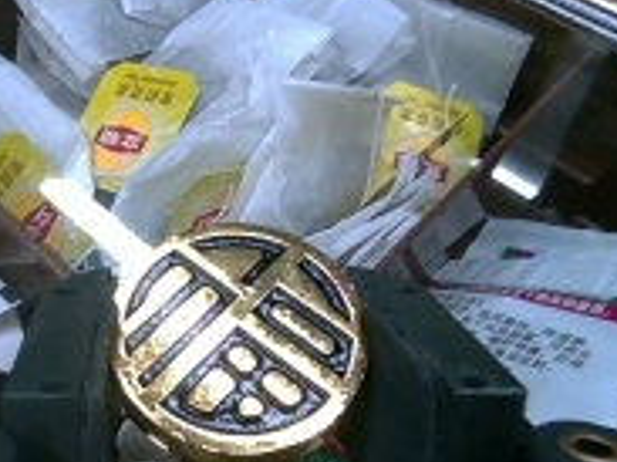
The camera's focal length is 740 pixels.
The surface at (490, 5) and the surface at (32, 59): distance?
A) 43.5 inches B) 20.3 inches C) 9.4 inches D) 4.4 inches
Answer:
D
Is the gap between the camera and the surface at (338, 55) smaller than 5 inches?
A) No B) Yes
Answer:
A
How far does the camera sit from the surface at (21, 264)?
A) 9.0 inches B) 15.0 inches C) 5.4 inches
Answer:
C
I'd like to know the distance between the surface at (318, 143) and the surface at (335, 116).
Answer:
0.3 inches
